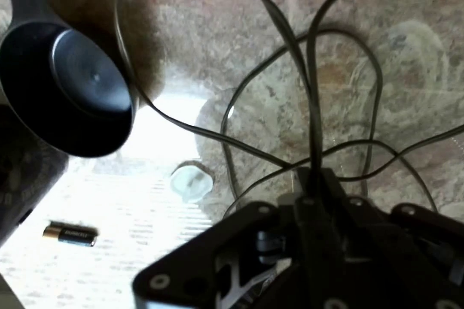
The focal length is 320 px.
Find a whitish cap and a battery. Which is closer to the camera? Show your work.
Whitish cap: pixel (191, 183), depth ≈ 28.5 cm
Battery: pixel (70, 235), depth ≈ 31.9 cm
Compare the depths: 28.5 < 31.9
Closer: whitish cap
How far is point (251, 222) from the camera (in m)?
0.111
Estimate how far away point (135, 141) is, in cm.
26.3
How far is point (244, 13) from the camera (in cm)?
20.5
